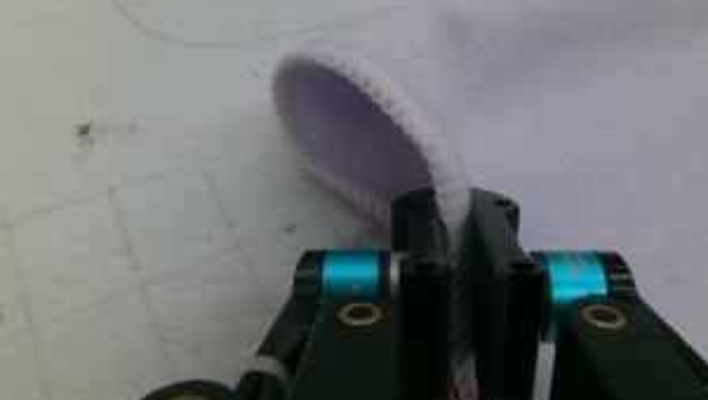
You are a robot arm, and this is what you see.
Please tell me the depth of the cloth seen at (664, 104) as seen from the camera. Use cm. Digits only.
14.9

Estimate depth: pixel (593, 191). Use cm. Digits only.
11.9

Depth estimate for pixel (165, 278), please. Use cm. Digits only.
10.5

Estimate, in the real 3D scene, the distance from pixel (165, 278) to the cloth seen at (664, 104). Use cm. Digits only.
14.7

How far does the camera sit from pixel (532, 125) (cm)? Digits only.
13.2

